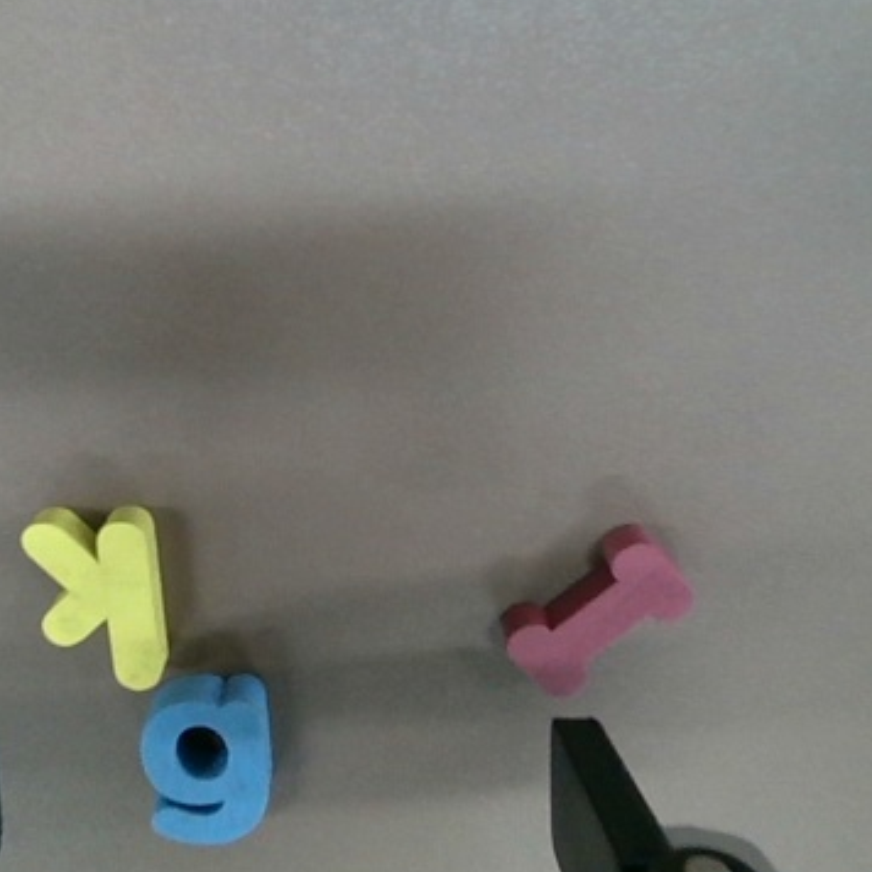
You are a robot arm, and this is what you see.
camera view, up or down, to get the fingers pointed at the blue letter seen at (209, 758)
down
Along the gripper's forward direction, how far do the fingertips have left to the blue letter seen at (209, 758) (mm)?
15
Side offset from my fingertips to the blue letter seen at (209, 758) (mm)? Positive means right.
-13
